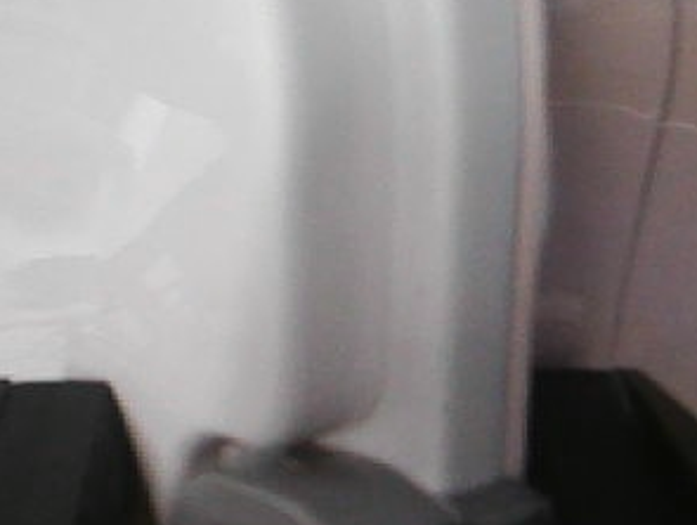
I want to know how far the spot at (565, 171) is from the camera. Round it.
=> About 10 centimetres.
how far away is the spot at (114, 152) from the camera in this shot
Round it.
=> The spot at (114, 152) sits about 10 centimetres away.
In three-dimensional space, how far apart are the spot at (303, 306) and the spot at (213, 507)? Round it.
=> They're about 2 centimetres apart.
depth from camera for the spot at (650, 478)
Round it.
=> 10 centimetres from the camera.
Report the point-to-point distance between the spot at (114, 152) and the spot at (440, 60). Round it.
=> About 3 centimetres, straight-line.
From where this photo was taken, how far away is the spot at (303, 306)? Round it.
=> Roughly 9 centimetres.
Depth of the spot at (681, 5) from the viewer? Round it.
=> About 10 centimetres.
